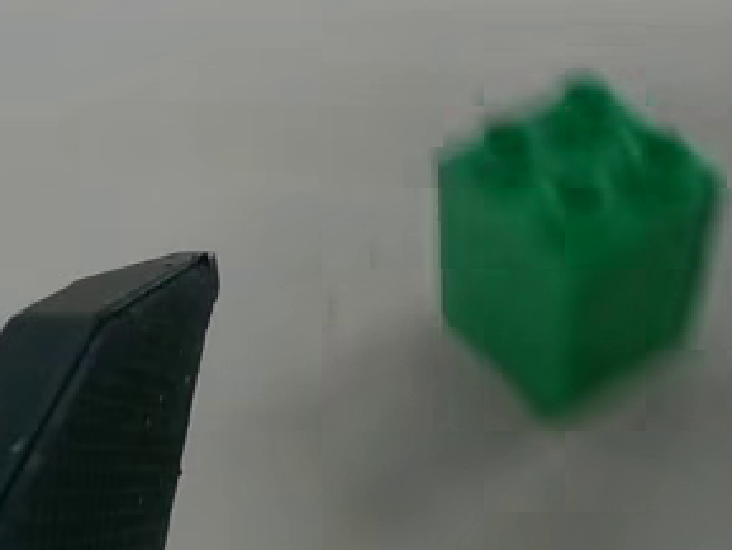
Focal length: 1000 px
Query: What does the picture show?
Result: A blurry green toy brick with studs on top sits on a plain pale grey surface, with a dark gripper finger at the lower left.
Query: How far is the green cube located at (578, 236) from me, looking through this camera?
Result: 14 centimeters
Query: Less than 22 centimeters between the lens and the point at (677, 214)? (Y/N)
Result: Y
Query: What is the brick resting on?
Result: The brick is on a plain pale grey surface.
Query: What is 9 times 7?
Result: 9 times 7 is 63.
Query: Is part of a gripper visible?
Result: Yes, a dark gripper finger is visible at the left.
Query: I'm wondering how far the green cube located at (578, 236) is from the point at (459, 381).
Result: 4 centimeters
Query: What's the depth to the point at (581, 482)?
Result: 15 centimeters
